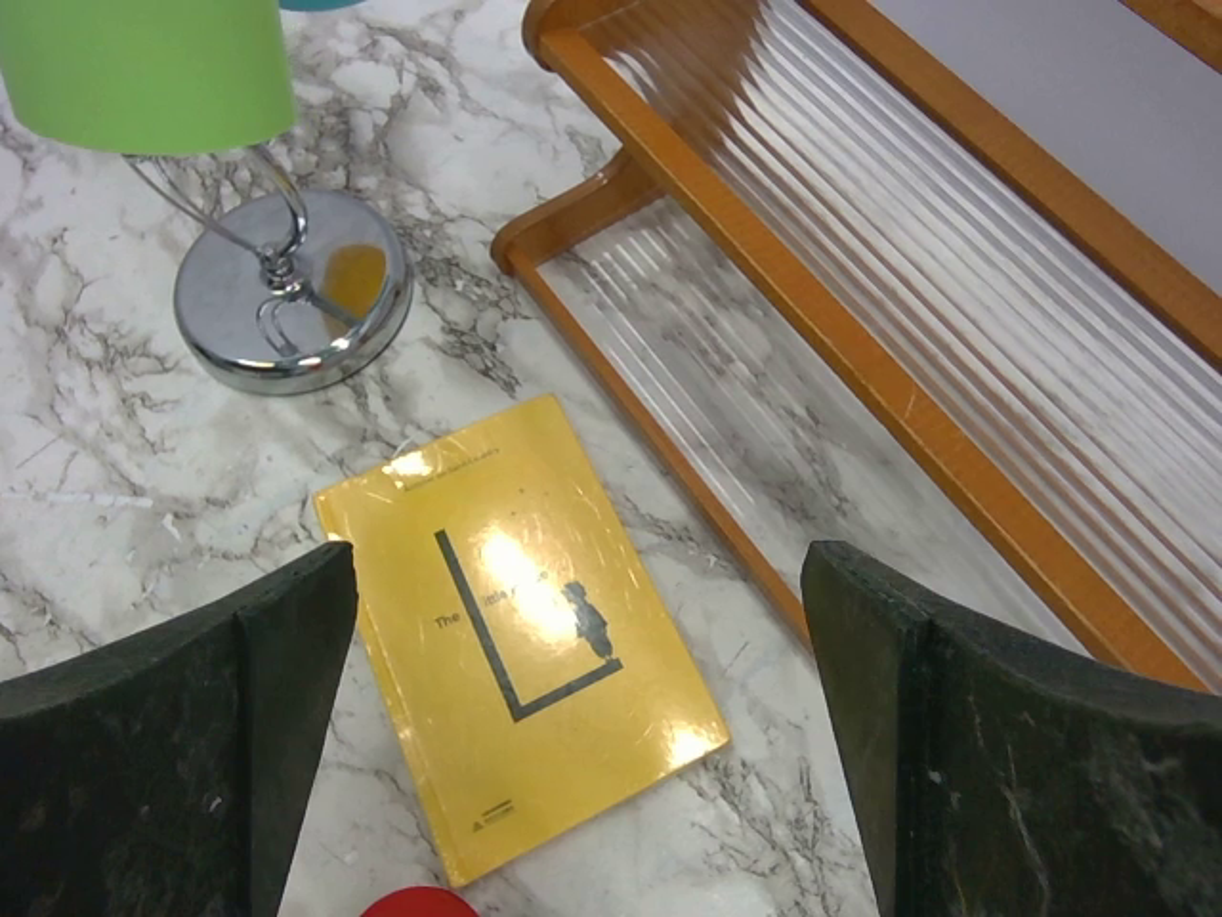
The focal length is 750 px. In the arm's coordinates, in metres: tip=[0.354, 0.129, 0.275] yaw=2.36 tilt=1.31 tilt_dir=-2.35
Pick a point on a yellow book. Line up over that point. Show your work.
Yellow book: at (516, 631)
Where the gripper would land: (593, 703)
Error right in the image ≈ -0.040 m
Error up in the image ≈ 0.036 m
Image right, in the arm's axes = (cos(yaw), sin(yaw)) = (cos(2.36), sin(2.36)) = (-0.710, 0.704)
Image up, in the arm's axes = (-sin(yaw), cos(yaw)) = (-0.704, -0.710)
Move = error right · image right + error up · image up = -0.040 · (-0.710, 0.704) + 0.036 · (-0.704, -0.710) = (0.003, -0.054) m
Goal = tip + move = (0.354, 0.129) + (0.003, -0.054) = (0.357, 0.075) m
Length of the move = √(0.003² + (-0.054)²) = 0.054 m
Lined up to begin with (within 0.02 m)? 0.054 ≥ 0.02, so no
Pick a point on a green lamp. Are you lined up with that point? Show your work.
Green lamp: at (153, 69)
Where the gripper would land: (593, 703)
Error right in the image ≈ -0.125 m
Error up in the image ≈ 0.148 m
Image right, in the arm's axes = (cos(yaw), sin(yaw)) = (cos(2.36), sin(2.36)) = (-0.710, 0.704)
Image up, in the arm's axes = (-sin(yaw), cos(yaw)) = (-0.704, -0.710)
Move = error right · image right + error up · image up = -0.125 · (-0.710, 0.704) + 0.148 · (-0.704, -0.710) = (-0.015, -0.193) m
Goal = tip + move = (0.354, 0.129) + (-0.015, -0.193) = (0.339, -0.064) m
Length of the move = √((-0.015)² + (-0.193)²) = 0.194 m
Lined up (within 0.02 m)? 0.194 ≥ 0.02, so no
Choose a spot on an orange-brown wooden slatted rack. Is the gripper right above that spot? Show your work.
Orange-brown wooden slatted rack: at (898, 249)
Where the gripper would land: (593, 703)
Error right in the image ≈ 0.202 m
Error up in the image ≈ 0.286 m
Image right, in the arm's axes = (cos(yaw), sin(yaw)) = (cos(2.36), sin(2.36)) = (-0.710, 0.704)
Image up, in the arm's axes = (-sin(yaw), cos(yaw)) = (-0.704, -0.710)
Move = error right · image right + error up · image up = 0.202 · (-0.710, 0.704) + 0.286 · (-0.704, -0.710) = (-0.345, -0.061) m
Goal = tip + move = (0.354, 0.129) + (-0.345, -0.061) = (0.009, 0.068) m
Length of the move = √((-0.345)² + (-0.061)²) = 0.350 m
Lined up (within 0.02 m)? 0.350 ≥ 0.02, so no
